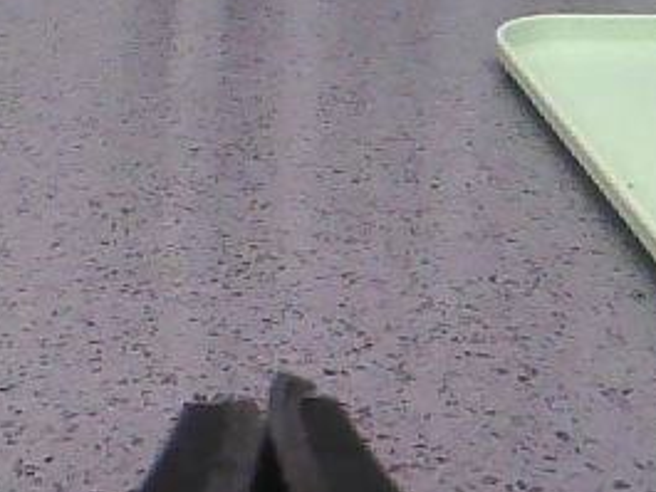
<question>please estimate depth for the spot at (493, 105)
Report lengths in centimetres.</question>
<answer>~45 centimetres</answer>
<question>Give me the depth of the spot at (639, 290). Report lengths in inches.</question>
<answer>~13 inches</answer>
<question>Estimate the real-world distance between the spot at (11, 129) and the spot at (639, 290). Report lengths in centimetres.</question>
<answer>~21 centimetres</answer>
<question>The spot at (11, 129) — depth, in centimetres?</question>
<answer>~40 centimetres</answer>
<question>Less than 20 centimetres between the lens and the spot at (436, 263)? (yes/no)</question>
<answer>no</answer>
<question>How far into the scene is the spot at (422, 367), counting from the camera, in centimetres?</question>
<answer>~29 centimetres</answer>
